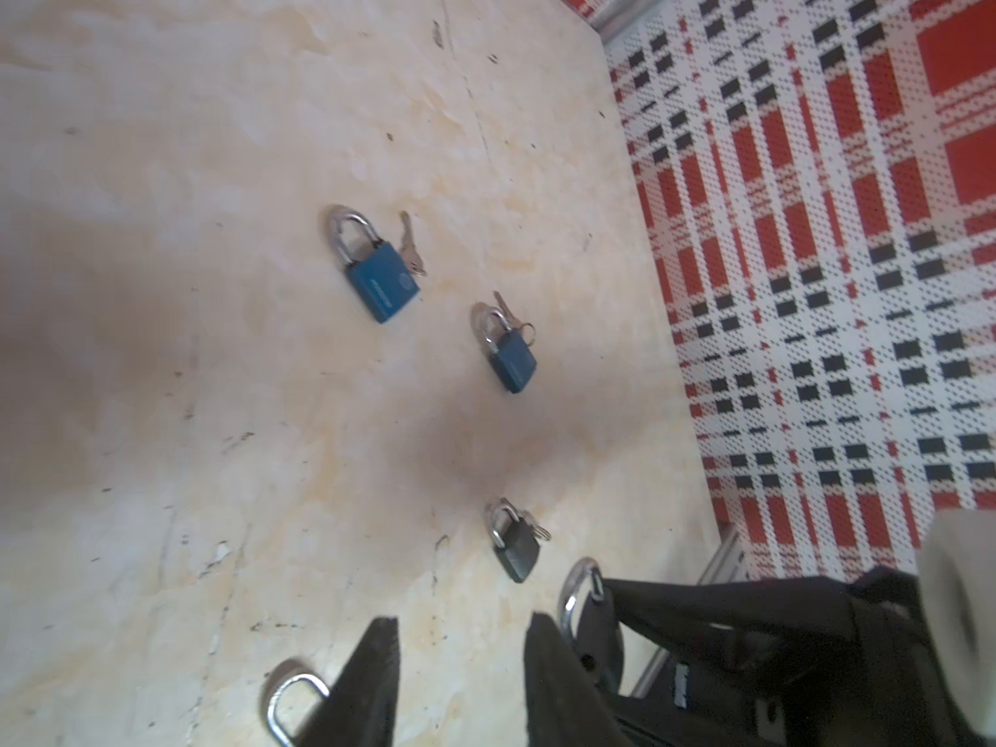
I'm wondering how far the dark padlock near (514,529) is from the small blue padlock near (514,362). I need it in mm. 115
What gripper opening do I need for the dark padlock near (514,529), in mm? 49
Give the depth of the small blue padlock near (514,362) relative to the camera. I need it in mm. 341
